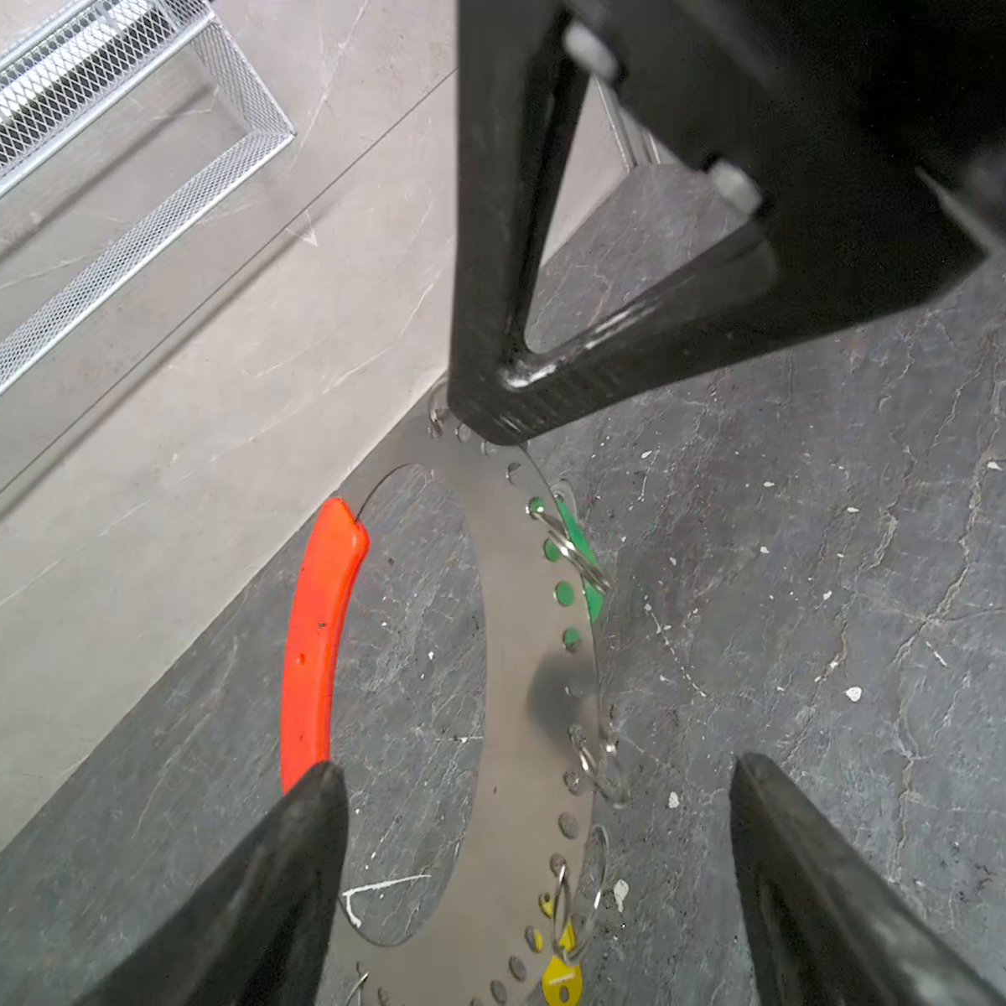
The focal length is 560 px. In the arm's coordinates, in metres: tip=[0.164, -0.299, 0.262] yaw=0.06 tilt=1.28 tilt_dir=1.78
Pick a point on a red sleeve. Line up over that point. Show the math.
Red sleeve: pixel (315, 643)
Where the gripper would land: (787, 970)
Error right in the picture ≈ -0.062 m
Error up in the picture ≈ 0.043 m
Picture right, in the arm's axes = (cos(yaw), sin(yaw)) = (cos(0.06), sin(0.06)) = (0.998, 0.060)
Picture up, in the arm's axes = (-sin(yaw), cos(yaw)) = (-0.060, 0.998)
Move = error right × picture right + error up × picture up = -0.062 × (0.998, 0.060) + 0.043 × (-0.060, 0.998) = (-0.064, 0.039) m
Target = tip + move = (0.164, -0.299) + (-0.064, 0.039) = (0.100, -0.260) m
Distance to move = √((-0.064)² + 0.039²) = 0.075 m
Lined up before the move (within 0.02 m)? 0.075 ≥ 0.02, so no
